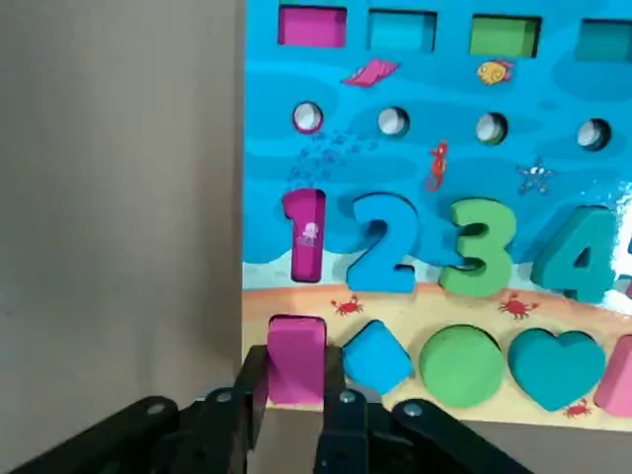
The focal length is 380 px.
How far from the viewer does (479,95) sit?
0.153m

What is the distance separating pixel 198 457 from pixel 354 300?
10.2 centimetres

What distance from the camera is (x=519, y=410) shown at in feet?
0.581

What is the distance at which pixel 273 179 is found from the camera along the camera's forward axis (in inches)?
6.33

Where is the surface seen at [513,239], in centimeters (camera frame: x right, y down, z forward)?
(8.4, -0.1, 16.3)

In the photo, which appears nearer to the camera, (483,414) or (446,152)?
(446,152)

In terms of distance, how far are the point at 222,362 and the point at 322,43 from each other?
147mm

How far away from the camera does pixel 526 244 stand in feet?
0.535

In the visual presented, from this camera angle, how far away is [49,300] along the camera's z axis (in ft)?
0.581

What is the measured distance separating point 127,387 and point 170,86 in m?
0.141

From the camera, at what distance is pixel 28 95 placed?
0.526 ft

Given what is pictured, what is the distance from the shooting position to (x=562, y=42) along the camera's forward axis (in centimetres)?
14.8

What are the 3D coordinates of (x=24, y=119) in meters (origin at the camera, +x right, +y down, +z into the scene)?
(-0.125, -0.052, 0.162)

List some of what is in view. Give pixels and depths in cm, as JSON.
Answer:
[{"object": "blue diamond", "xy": [375, 356], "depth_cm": 16.9}]

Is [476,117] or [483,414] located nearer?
[476,117]

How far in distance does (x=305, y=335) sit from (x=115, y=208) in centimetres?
10.1

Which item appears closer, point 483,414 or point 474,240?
point 474,240

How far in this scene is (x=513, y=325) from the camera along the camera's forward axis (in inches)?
6.71
